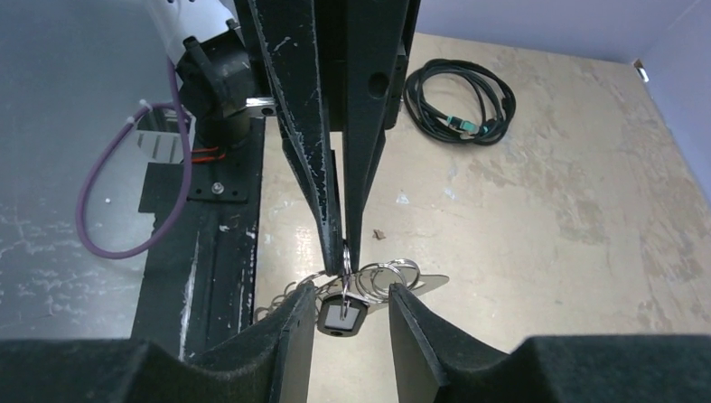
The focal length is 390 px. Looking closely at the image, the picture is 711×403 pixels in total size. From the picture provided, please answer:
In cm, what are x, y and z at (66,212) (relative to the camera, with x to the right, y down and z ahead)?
(-30.8, 1.2, 41.4)

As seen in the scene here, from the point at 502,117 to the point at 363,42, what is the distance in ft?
1.754

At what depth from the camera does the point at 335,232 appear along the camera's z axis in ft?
0.537

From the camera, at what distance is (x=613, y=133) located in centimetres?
66.7

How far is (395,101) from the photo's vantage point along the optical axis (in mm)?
195

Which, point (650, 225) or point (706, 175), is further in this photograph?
point (706, 175)

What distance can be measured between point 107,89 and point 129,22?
0.131m

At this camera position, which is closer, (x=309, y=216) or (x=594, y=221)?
(x=309, y=216)

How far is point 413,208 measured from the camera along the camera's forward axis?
1.675 ft

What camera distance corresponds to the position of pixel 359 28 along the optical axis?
134mm

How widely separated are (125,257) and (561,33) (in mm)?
804

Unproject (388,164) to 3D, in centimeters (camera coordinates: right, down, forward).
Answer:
(4.5, -5.0, 53.6)

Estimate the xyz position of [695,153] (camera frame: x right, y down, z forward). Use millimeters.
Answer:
(594, -85, 676)

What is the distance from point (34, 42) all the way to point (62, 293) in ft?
1.152

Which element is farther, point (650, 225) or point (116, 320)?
point (650, 225)

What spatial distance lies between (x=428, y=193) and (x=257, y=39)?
15.84 inches

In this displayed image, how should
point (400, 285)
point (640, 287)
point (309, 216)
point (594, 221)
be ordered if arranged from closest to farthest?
point (400, 285)
point (309, 216)
point (640, 287)
point (594, 221)

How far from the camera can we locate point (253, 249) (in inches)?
17.34

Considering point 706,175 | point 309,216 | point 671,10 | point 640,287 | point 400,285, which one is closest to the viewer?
point 400,285

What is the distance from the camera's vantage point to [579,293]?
1.636 ft

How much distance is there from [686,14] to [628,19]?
4.02 inches

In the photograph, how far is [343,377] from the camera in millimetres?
395

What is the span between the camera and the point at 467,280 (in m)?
0.475
